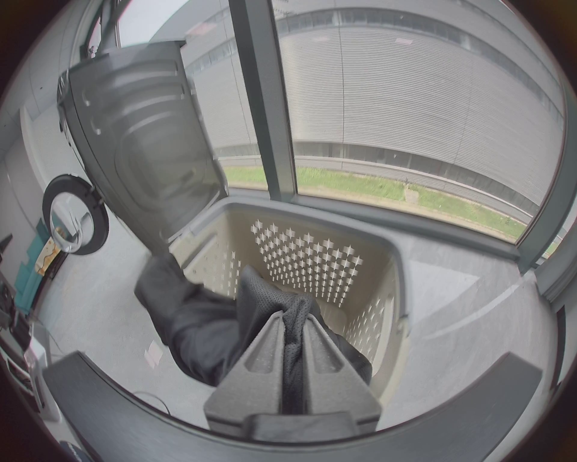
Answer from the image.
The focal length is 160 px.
- range to the surface at 327,156: 640 mm.
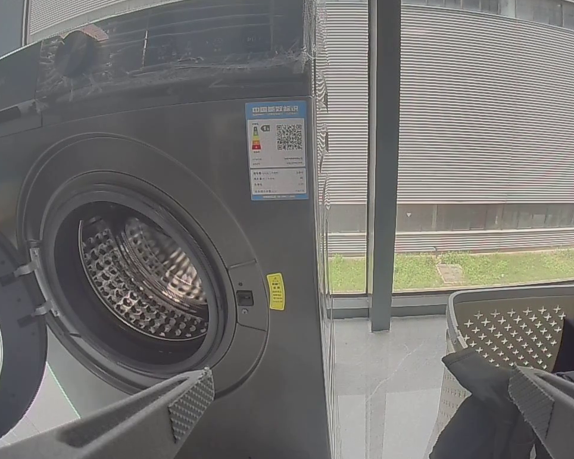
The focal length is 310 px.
- range to the drum located at 139,272: 663 mm.
